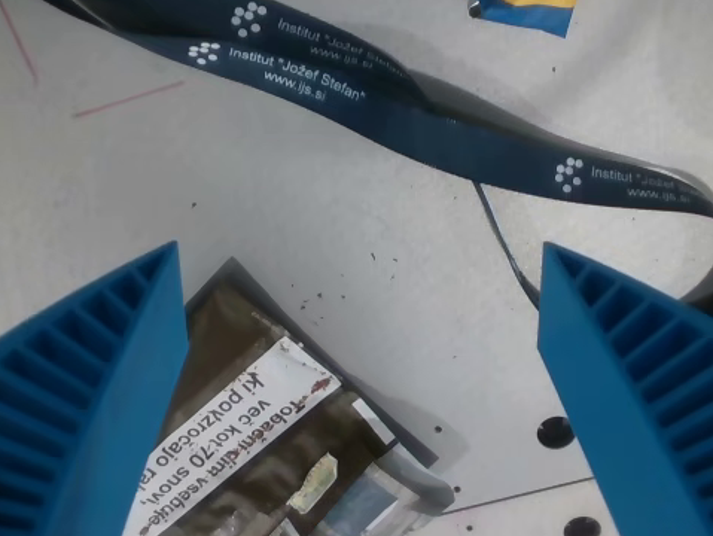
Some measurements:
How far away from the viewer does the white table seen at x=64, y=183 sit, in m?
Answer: 0.363 meters
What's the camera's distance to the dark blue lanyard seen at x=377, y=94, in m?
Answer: 0.334 meters
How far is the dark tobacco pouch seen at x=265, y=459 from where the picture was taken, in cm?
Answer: 41.1 centimeters
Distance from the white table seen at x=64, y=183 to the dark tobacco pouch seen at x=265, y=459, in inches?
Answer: 5.9 inches
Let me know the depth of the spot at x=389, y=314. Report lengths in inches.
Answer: 15.4 inches
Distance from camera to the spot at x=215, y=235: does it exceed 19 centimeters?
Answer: yes
